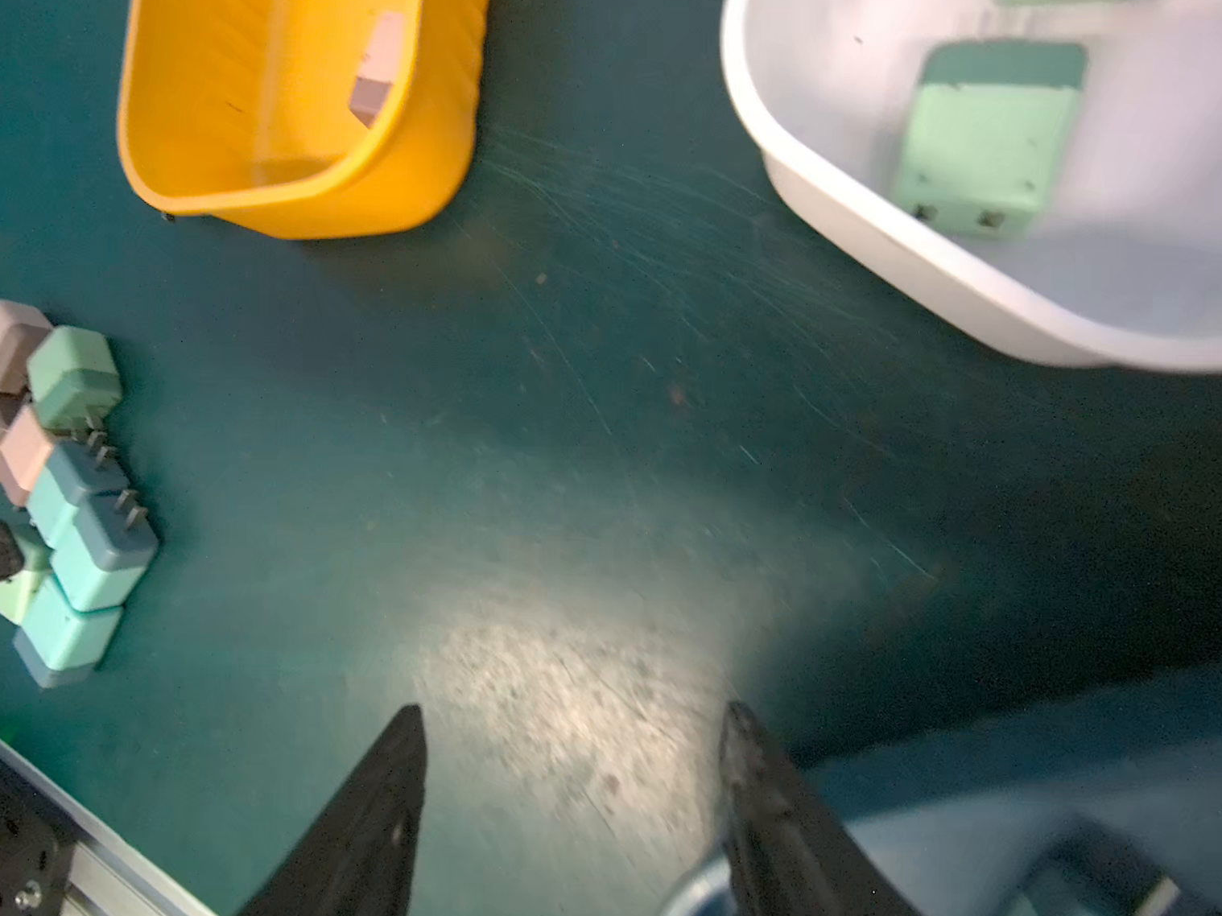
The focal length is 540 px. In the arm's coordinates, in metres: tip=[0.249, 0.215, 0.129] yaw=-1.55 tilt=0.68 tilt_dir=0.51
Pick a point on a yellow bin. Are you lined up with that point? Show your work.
Yellow bin: pixel (246, 144)
Going straight down, the gripper lands at: (686, 625)
Offset right in the image ≈ -0.230 m
Offset up in the image ≈ 0.224 m
Image right, in the arm's axes = (cos(yaw), sin(yaw)) = (cos(-1.55), sin(-1.55)) = (0.021, -1.000)
Image up, in the arm's axes = (-sin(yaw), cos(yaw)) = (1.000, 0.021)
Move = offset right × image right + offset up × image up = -0.230 × (0.021, -1.000) + 0.224 × (1.000, 0.021) = (0.219, 0.235) m
New position = tip + move = (0.249, 0.215) + (0.219, 0.235) = (0.468, 0.450) m
Length of the move = √(0.219² + 0.235²) = 0.321 m
Lined up (within 0.02 m)? 0.321 ≥ 0.02, so no
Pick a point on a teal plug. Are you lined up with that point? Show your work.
Teal plug: pixel (101, 556)
Going straight down, the gripper lands at: (686, 625)
Offset right in the image ≈ -0.306 m
Offset up in the image ≈ 0.014 m
Image right, in the arm's axes = (cos(yaw), sin(yaw)) = (cos(-1.55), sin(-1.55)) = (0.021, -1.000)
Image up, in the arm's axes = (-sin(yaw), cos(yaw)) = (1.000, 0.021)
Move = offset right × image right + offset up × image up = -0.306 × (0.021, -1.000) + 0.014 × (1.000, 0.021) = (0.008, 0.306) m
New position = tip + move = (0.249, 0.215) + (0.008, 0.306) = (0.257, 0.521) m
Length of the move = √(0.008² + 0.306²) = 0.306 m
Lined up (within 0.02 m)? 0.306 ≥ 0.02, so no
